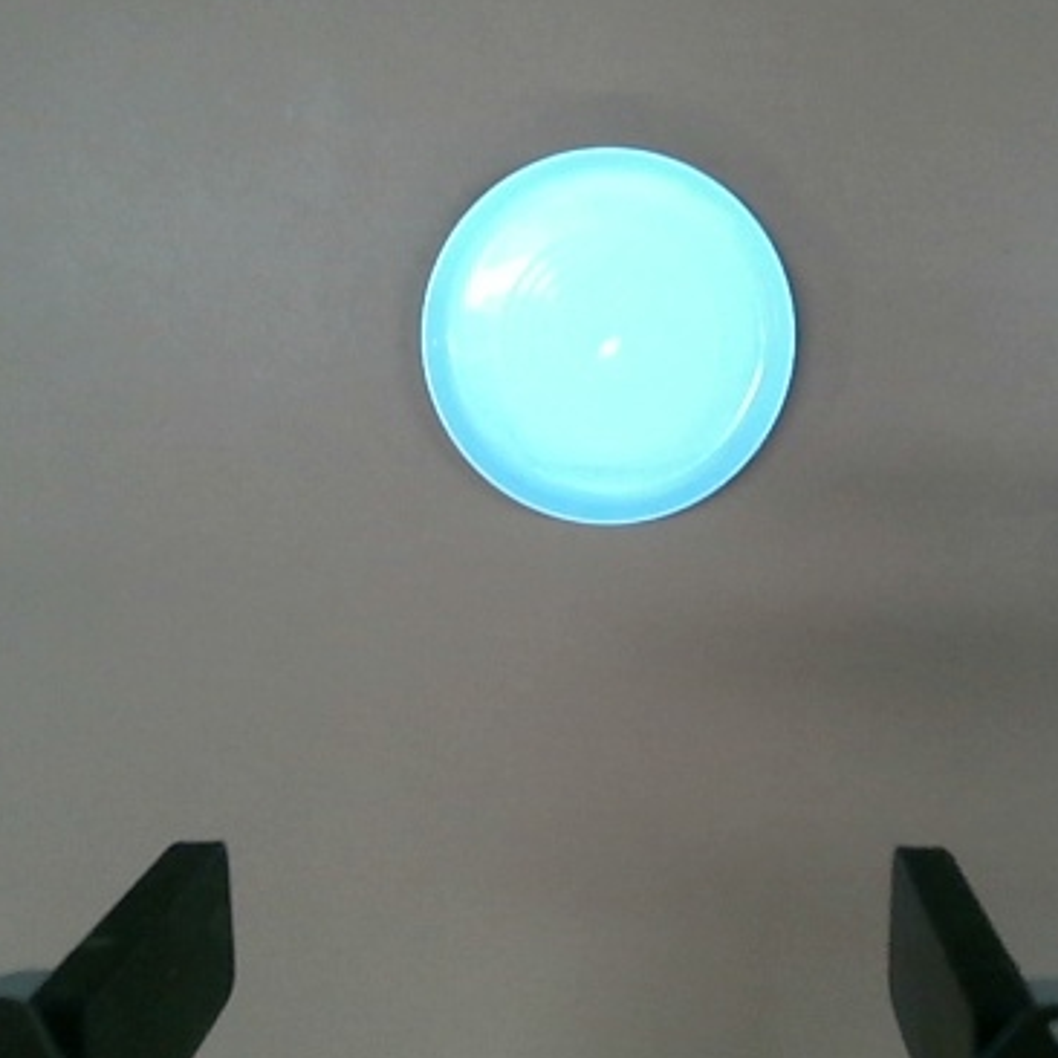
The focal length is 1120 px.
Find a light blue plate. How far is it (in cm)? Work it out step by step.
Pixel: (605, 307)
Endpoints: (608, 148), (608, 524)
Apparent size = 524 − 148 = 376 px
Actual size ≈ 18.6 cm
Distance from the camera = focal length × actual size / apparent size = 1120 × 18.6 / 376 = 55.4 cm
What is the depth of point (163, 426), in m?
0.581
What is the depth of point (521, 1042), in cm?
62.1
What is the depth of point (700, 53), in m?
0.556
